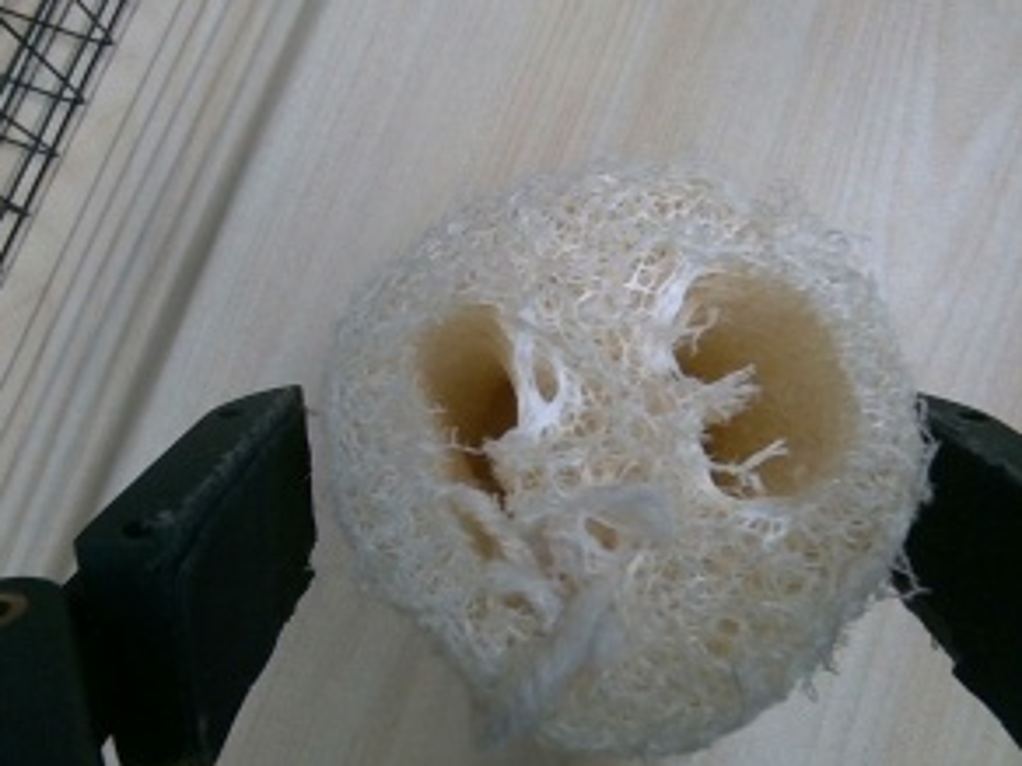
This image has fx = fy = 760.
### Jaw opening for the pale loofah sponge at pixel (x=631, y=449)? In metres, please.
around 0.058 metres

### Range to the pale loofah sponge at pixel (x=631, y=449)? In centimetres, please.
around 7.5 centimetres

